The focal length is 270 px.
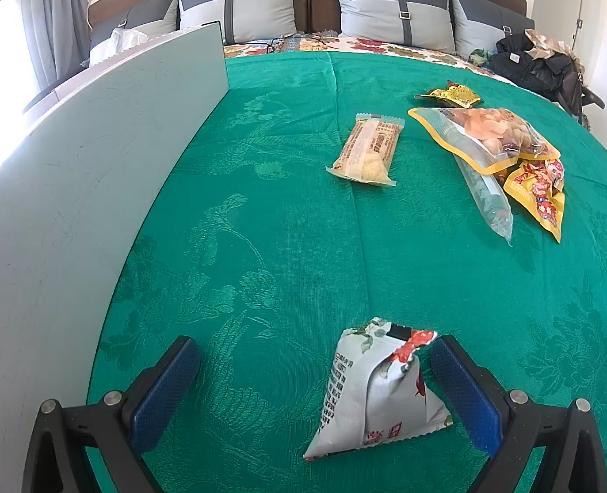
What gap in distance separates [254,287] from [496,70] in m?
1.286

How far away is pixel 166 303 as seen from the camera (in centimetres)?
12.3

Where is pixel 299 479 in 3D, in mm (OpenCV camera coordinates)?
(-2, 87, 74)

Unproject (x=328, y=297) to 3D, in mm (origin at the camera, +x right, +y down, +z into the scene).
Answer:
(12, 23, 123)

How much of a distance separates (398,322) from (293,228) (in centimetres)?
7.5

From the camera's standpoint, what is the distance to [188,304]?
0.404 ft

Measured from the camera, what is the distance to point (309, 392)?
9.7cm

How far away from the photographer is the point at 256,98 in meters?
0.274

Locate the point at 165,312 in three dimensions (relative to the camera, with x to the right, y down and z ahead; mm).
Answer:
(-69, 32, 120)

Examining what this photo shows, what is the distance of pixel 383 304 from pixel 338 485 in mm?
82

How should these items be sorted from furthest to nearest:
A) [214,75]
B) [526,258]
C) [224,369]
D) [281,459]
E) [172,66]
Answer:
[214,75]
[172,66]
[526,258]
[224,369]
[281,459]

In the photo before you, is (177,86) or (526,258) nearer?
(526,258)

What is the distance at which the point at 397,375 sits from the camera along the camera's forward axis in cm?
6.9

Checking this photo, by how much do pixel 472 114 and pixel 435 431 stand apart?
0.228m

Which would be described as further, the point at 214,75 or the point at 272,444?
the point at 214,75

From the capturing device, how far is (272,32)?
886 millimetres

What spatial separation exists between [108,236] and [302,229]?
0.365ft

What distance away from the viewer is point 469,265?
0.129 meters

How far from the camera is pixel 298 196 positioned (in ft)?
0.542

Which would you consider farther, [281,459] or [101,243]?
[101,243]

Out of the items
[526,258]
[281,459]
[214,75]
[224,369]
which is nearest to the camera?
[281,459]

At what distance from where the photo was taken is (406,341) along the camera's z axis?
0.234ft

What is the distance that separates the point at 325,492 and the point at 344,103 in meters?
0.306
